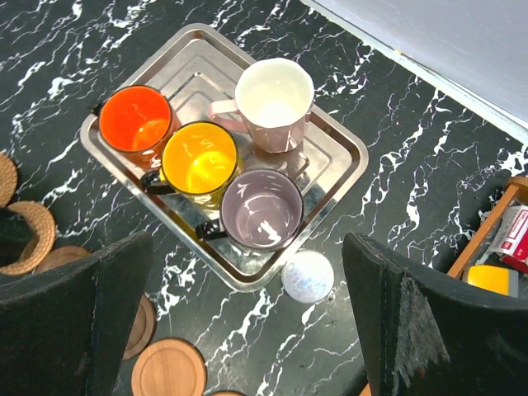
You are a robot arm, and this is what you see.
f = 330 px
Q: Scanning the image like a line of Arabic text, which would you come to first, the red-and-white packet at (510, 242) or the red-orange cup at (138, 120)?
A: the red-and-white packet
Q: Of the left or right border of the picture, which does the red-and-white packet at (510, 242) sit nearer to?
A: right
